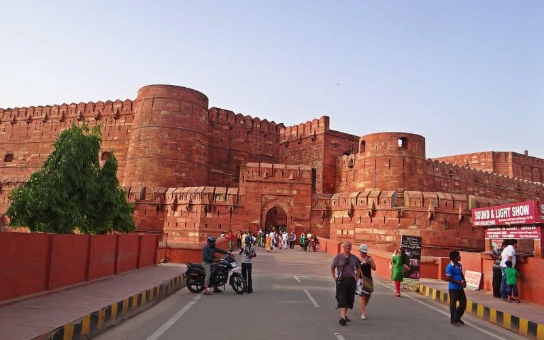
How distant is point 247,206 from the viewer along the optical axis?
25.5m

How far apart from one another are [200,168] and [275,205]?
839 cm

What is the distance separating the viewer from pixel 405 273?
10695 millimetres

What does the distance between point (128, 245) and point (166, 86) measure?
2139cm

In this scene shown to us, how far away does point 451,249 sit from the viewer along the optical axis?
22625 mm

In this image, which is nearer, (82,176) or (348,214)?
(82,176)

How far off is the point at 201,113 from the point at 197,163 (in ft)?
12.0

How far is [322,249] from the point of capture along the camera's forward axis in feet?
75.4

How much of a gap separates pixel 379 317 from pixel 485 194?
33.2 m

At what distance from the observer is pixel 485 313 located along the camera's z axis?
748cm

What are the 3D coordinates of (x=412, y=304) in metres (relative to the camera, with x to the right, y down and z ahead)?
(2.58, 2.48, 8.33)

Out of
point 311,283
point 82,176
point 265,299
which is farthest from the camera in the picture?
point 82,176

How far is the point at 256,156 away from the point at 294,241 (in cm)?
1415

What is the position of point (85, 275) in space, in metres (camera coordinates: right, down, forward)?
(-3.62, 2.04, 8.80)

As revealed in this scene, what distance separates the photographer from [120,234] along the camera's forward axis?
10.9m

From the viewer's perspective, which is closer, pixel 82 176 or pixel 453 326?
pixel 453 326

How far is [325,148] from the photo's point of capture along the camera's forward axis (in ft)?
109

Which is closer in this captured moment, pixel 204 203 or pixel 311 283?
pixel 311 283

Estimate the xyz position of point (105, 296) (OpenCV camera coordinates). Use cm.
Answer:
(-264, 200, 719)

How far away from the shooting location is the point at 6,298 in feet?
20.0

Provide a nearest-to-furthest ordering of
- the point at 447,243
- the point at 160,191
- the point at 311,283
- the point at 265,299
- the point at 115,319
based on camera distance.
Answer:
the point at 115,319 → the point at 265,299 → the point at 311,283 → the point at 447,243 → the point at 160,191

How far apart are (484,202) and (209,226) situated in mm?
14690

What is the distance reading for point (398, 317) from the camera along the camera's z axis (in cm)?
675
